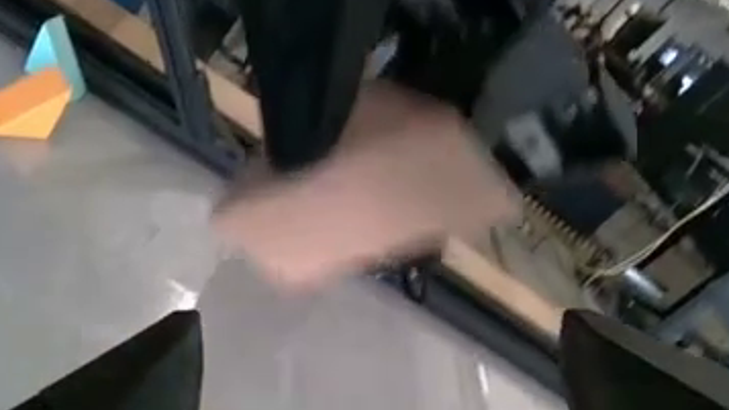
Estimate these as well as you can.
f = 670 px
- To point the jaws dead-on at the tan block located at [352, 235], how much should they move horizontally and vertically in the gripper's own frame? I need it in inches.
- 0.1 inches to the left; 0.4 inches up.
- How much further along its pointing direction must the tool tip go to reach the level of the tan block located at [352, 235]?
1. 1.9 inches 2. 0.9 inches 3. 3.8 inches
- 2. 0.9 inches
